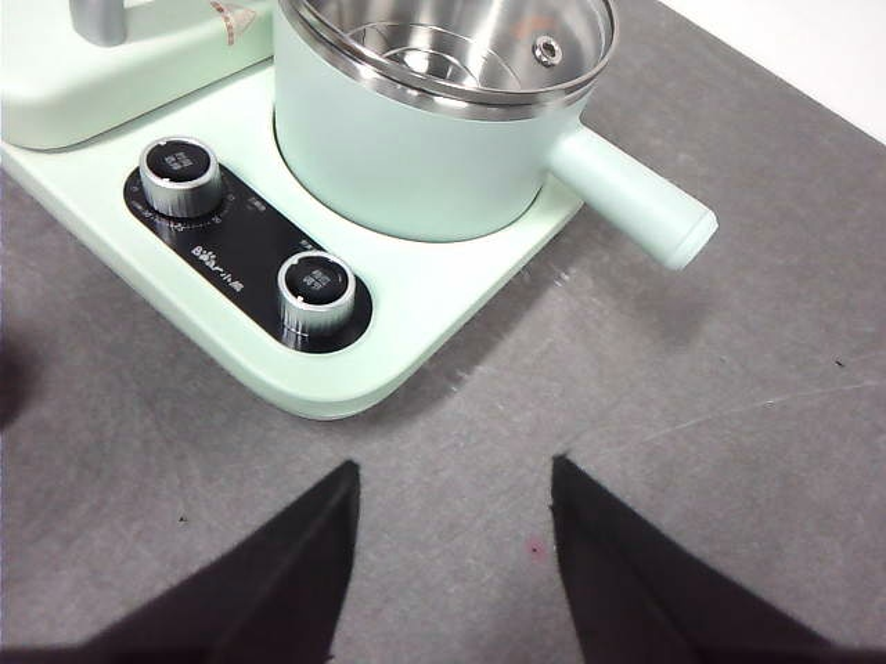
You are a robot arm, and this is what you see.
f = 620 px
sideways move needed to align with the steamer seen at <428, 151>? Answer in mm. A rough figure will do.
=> left by 12
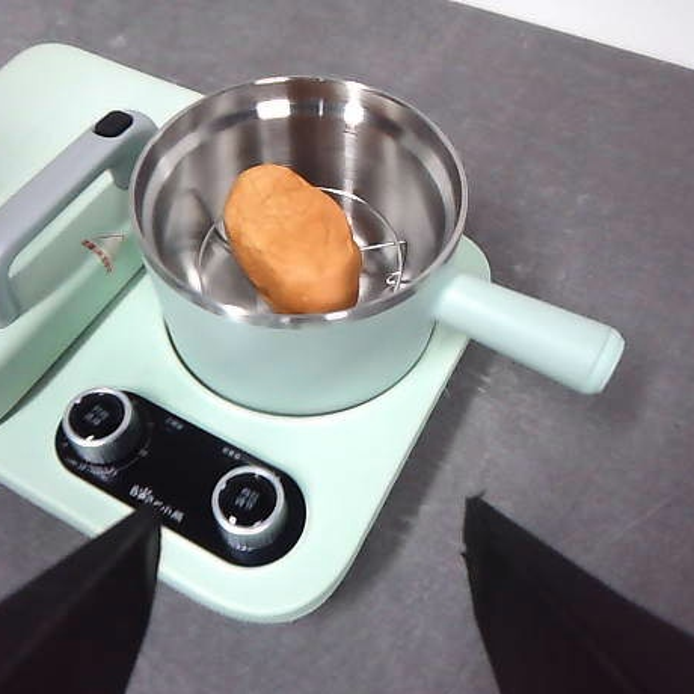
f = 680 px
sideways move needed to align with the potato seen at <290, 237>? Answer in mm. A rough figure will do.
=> left by 9
